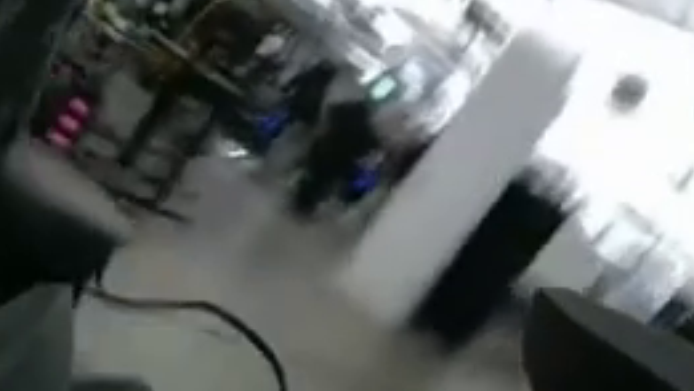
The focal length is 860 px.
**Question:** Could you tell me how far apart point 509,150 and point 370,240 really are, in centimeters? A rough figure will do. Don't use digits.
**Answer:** Ninety centimetres

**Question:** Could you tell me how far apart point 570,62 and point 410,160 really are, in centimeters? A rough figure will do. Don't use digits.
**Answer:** Ninety-nine centimetres

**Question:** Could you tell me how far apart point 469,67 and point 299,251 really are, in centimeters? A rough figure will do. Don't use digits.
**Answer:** One hundred forty-one centimetres

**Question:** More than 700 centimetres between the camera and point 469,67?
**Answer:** No

